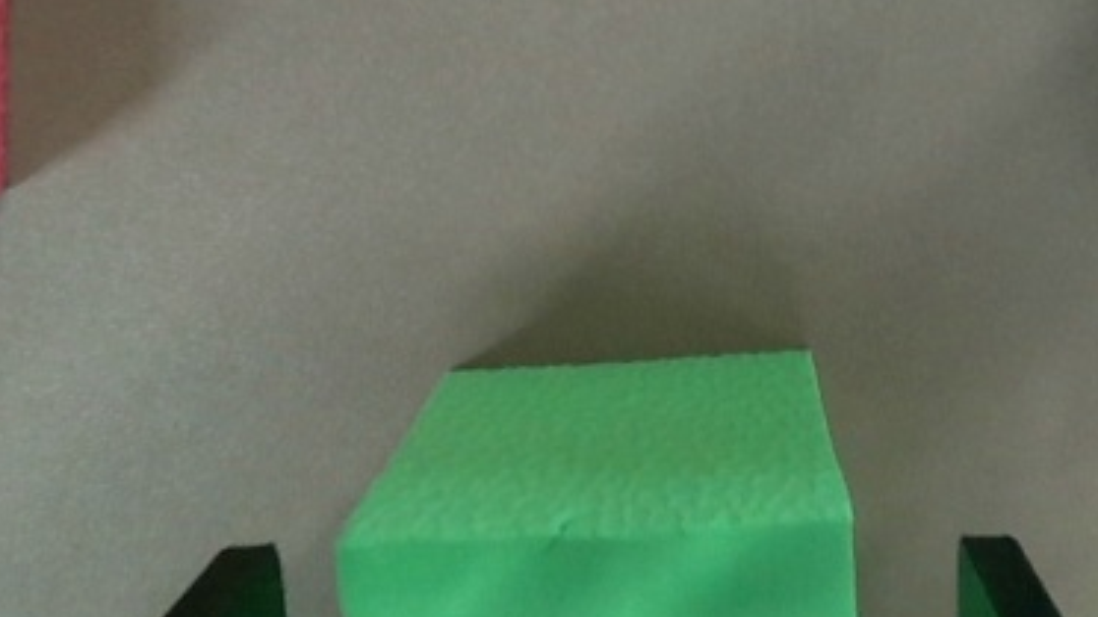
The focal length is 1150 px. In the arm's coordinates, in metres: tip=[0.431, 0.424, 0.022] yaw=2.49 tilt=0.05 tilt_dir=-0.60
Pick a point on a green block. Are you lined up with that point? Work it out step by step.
Green block: pixel (597, 612)
Going straight down, the gripper lands at: (622, 559)
Error right in the picture ≈ 0.001 m
Error up in the picture ≈ 0.011 m (measured parallel to the ground, though from here the point appears below the landing spot)
Picture right, in the arm's axes = (cos(yaw), sin(yaw)) = (cos(2.49), sin(2.49)) = (-0.795, 0.606)
Picture up, in the arm's axes = (-sin(yaw), cos(yaw)) = (-0.606, -0.795)
Move = error right × picture right + error up × picture up = 0.001 × (-0.795, 0.606) + 0.011 × (-0.606, -0.795) = (-0.007, -0.008) m
Goal = tip + move = (0.431, 0.424) + (-0.007, -0.008) = (0.424, 0.416) m
Distance to move = √((-0.007)² + (-0.008)²) = 0.011 m
Lined up (within 0.02 m)? 0.011 < 0.02, so yes
